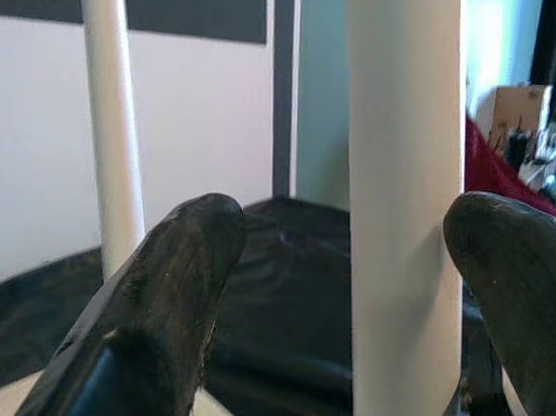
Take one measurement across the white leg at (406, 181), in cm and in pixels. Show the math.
True size ≈ 2.7 cm
Endpoints: (350, 182), (460, 181)
Apparent size = √((460 − 350)² + (182 − 181)²) = 110 px
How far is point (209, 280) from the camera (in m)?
0.077
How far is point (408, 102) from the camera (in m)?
0.093
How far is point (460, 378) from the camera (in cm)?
11.8
